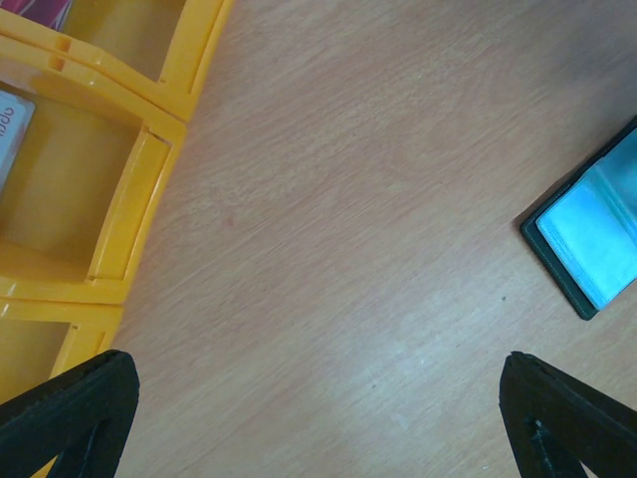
Relative to where the gripper currently aims, the yellow bin at [101, 148] lies 0.149 metres to the left and 0.011 metres up.
The remaining forward travel before the fingers are even with the card holder at [580, 233] is 0.218 metres.
The approach-axis offset between the TCP and the yellow bin at [101, 148] is 0.188 metres.
In the photo, the card holder at [580, 233] is found to the right of the gripper.
